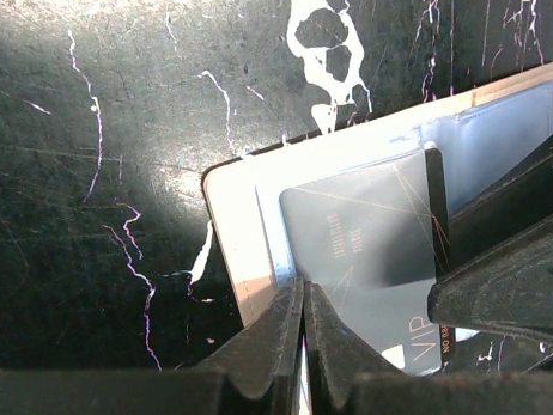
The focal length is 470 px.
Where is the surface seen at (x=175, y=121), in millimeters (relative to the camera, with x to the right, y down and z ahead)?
(-26, -22, 126)

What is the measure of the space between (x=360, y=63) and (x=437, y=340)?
10.0 centimetres

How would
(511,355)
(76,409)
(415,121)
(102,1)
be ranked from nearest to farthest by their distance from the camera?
(76,409), (102,1), (415,121), (511,355)

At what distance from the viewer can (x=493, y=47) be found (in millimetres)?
170

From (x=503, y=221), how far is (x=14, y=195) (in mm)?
143

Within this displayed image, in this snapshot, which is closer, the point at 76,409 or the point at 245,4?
the point at 76,409

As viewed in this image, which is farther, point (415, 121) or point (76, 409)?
point (415, 121)

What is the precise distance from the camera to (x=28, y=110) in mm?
111

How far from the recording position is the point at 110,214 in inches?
4.88

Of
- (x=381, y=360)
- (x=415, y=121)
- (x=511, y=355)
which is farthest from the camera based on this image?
(x=511, y=355)

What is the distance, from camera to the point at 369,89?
0.15m

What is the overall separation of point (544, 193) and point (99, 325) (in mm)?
141

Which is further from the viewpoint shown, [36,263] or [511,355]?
[511,355]

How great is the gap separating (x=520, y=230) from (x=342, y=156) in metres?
0.07

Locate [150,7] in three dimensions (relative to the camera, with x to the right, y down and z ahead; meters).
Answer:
(-0.030, -0.048, 0.117)

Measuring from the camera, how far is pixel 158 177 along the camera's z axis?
0.13 meters

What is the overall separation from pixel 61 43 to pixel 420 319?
0.442ft

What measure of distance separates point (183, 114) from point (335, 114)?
4.8 centimetres

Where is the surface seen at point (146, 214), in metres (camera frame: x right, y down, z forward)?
(-0.035, 0.002, 0.128)

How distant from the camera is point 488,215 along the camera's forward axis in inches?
5.98

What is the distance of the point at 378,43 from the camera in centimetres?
14.8

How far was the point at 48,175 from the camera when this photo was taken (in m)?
0.12

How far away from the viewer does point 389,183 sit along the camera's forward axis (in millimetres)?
147
